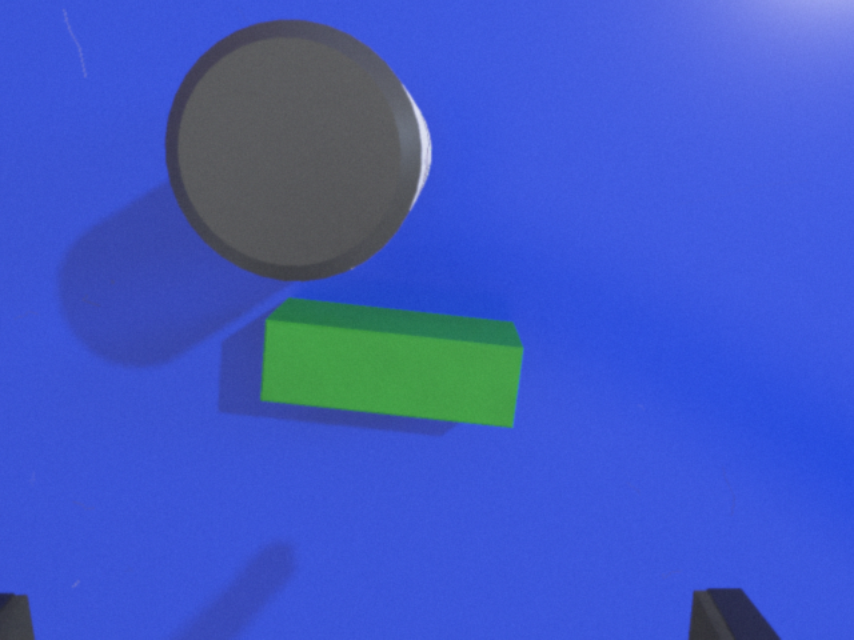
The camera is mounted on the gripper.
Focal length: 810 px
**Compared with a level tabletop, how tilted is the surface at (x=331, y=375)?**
0 degrees

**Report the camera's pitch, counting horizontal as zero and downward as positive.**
78 degrees

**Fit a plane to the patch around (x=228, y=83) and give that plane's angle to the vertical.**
90 degrees

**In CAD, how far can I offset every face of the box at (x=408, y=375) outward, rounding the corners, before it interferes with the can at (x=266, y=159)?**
30 mm

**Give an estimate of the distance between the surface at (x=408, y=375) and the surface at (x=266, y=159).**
119 mm

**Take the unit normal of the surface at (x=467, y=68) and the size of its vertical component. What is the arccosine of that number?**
0 degrees

